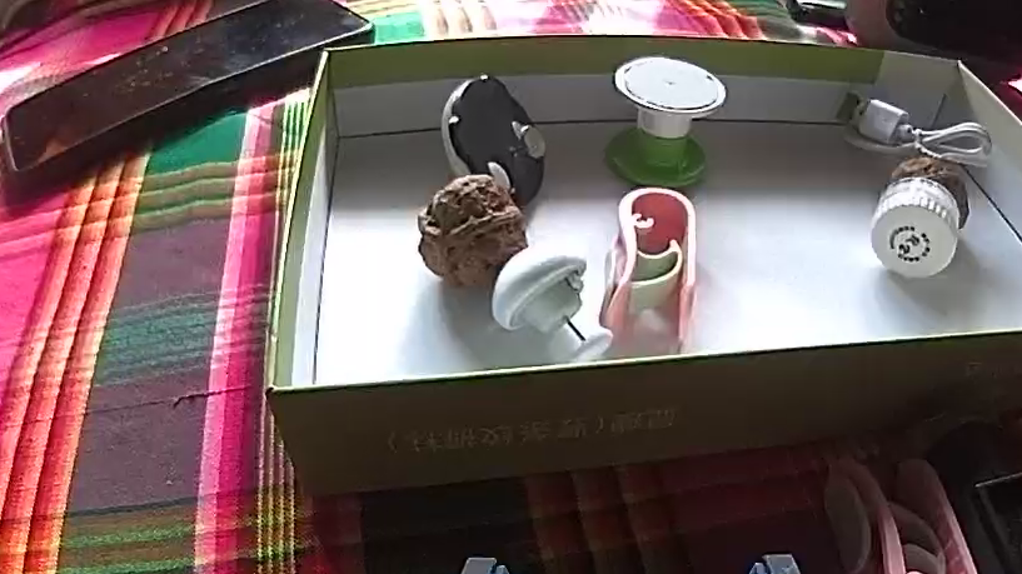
For the dark phone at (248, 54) to get to the walnut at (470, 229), it must be dragged across the image to the right.
the on-screen vertical direction for getting the walnut to the dark phone is up
the depth move for the walnut to reach the dark phone, relative to the camera, is farther
